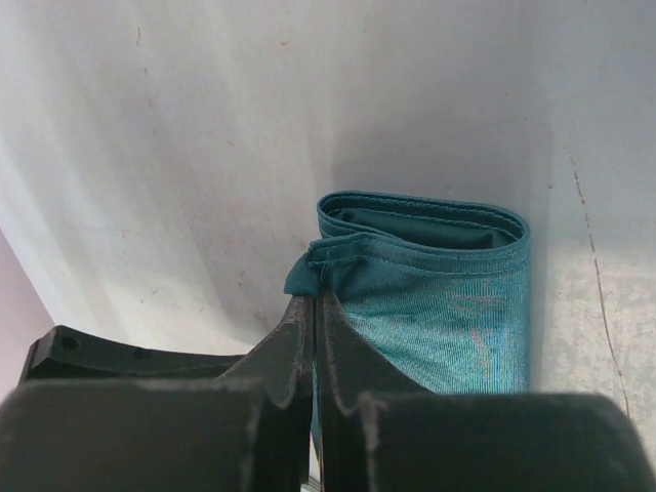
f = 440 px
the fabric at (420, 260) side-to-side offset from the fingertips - right by 3cm
